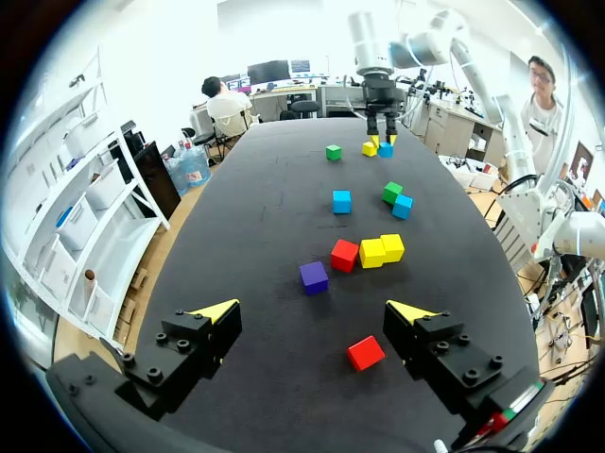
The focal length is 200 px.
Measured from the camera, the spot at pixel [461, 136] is 147.3 cm away.
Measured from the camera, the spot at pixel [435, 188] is 41.0 cm away.
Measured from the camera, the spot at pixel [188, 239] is 34.0 cm away.
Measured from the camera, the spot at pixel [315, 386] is 17.5 cm away.
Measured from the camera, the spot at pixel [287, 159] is 52.3 cm away.
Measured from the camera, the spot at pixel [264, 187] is 43.7 cm away.
